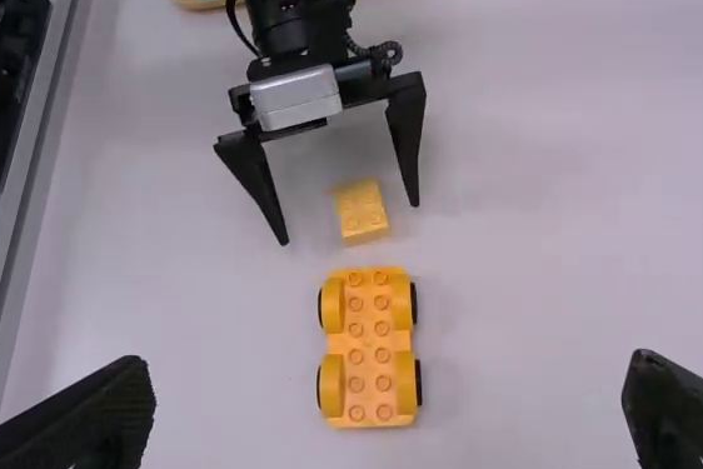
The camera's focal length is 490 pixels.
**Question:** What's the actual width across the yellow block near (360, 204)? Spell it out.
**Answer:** three centimetres

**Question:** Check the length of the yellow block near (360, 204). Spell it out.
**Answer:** four centimetres

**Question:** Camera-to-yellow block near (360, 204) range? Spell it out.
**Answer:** thirty-four centimetres

